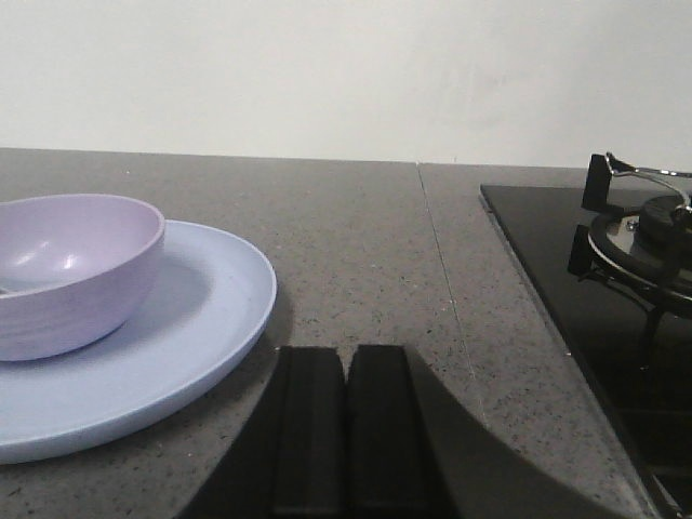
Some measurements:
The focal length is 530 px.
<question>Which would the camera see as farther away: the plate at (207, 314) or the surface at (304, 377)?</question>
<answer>The plate at (207, 314).</answer>
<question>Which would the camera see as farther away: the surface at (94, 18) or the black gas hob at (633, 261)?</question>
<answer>The surface at (94, 18).</answer>
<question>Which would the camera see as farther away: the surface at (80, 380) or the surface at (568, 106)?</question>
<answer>The surface at (568, 106).</answer>
